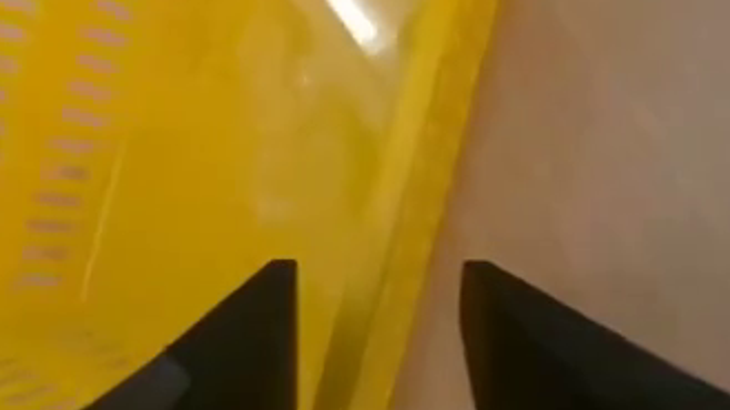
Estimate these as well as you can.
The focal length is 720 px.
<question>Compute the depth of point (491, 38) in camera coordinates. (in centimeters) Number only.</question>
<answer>15.3</answer>
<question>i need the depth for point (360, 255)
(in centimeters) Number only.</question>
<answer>10.3</answer>
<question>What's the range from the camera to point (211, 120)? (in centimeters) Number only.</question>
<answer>17.6</answer>
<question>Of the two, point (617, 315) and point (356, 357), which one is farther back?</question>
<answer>point (617, 315)</answer>
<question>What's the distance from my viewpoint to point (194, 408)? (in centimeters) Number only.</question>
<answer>6.3</answer>
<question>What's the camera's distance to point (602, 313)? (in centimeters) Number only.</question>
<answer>14.1</answer>
